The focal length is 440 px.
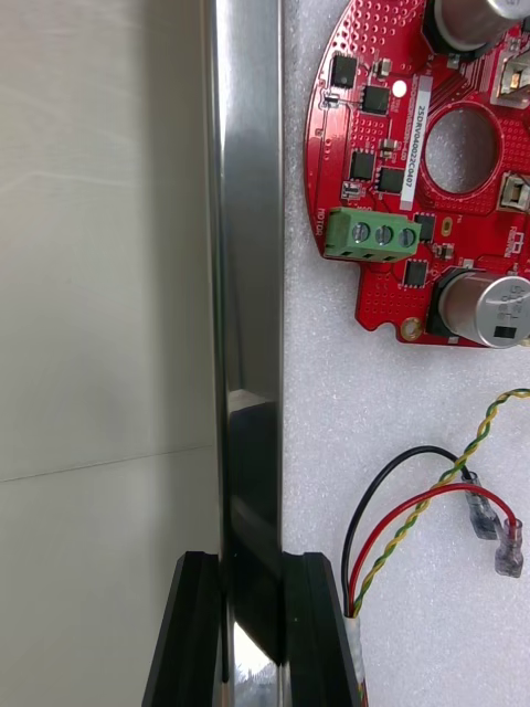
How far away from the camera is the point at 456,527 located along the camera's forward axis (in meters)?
0.174

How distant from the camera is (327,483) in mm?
153

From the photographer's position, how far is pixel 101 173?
11.3 centimetres

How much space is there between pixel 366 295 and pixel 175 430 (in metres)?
0.073

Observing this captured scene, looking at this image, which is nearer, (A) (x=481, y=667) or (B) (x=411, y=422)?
(B) (x=411, y=422)

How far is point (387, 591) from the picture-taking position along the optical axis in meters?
0.173

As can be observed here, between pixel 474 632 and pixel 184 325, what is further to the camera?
pixel 474 632

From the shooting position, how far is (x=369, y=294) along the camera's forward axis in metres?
0.137

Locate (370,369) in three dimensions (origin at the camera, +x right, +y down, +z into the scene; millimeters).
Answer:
(38, 5, 146)

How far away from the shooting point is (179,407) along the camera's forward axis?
0.134 metres

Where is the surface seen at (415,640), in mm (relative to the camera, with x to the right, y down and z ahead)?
(69, 123, 185)

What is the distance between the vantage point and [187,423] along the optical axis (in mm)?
136

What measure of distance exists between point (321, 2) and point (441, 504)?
171 millimetres

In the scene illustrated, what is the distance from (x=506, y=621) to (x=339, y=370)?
15.6 centimetres

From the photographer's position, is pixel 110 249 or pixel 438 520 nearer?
pixel 110 249

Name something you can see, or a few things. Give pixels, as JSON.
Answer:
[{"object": "board", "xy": [375, 133]}]

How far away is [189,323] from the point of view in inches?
5.05

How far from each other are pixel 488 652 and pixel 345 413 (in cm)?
15.0
